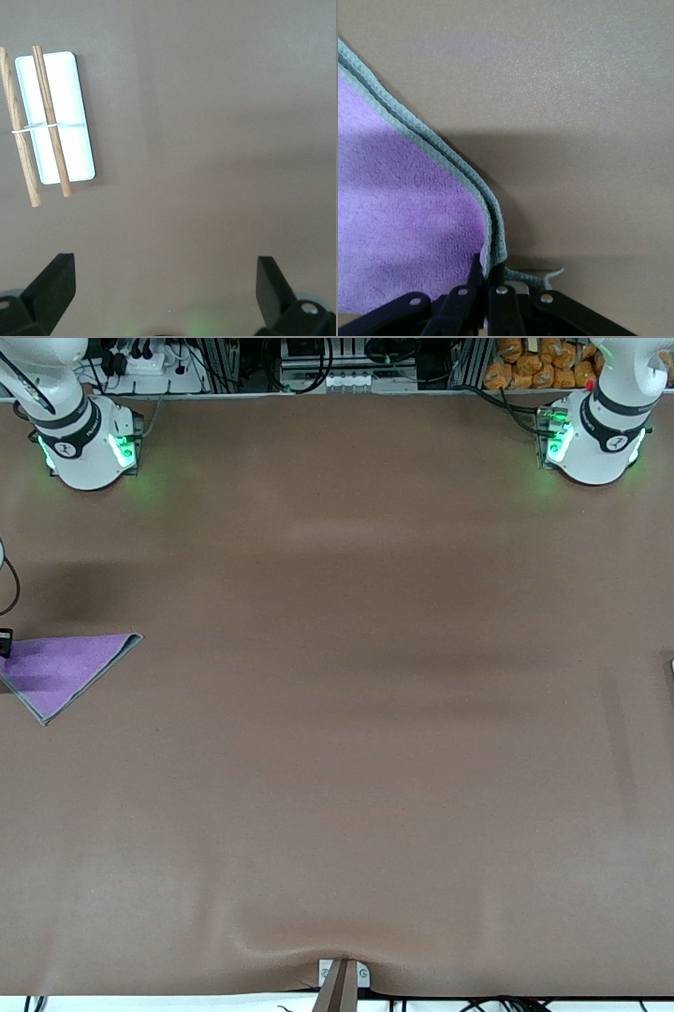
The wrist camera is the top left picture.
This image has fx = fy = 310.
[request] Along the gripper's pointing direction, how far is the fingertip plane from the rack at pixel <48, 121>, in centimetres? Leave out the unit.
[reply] 32.9
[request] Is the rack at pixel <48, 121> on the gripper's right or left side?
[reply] left
